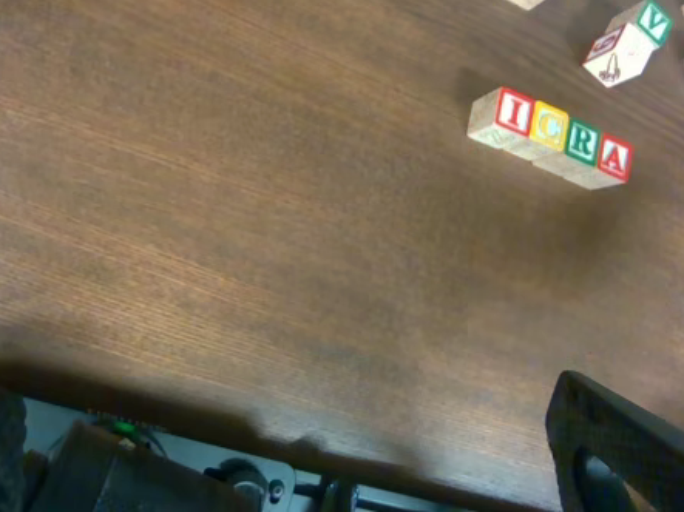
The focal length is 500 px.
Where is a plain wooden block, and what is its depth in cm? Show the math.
Position in the image: (497, 128)
Edges: (495, 147), (506, 88)
Apparent size = √((506 - 495)² + (147 - 88)²) = 60 px
Actual size ≈ 4.3 cm
Distance from the camera = focal length × actual size / apparent size = 500 × 4.3 / 60 = 35.8 cm
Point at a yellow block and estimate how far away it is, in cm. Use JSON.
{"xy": [550, 119], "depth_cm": 35.4}
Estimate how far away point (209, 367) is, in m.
0.30
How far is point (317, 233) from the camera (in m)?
0.33
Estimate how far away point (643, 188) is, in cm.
41.4
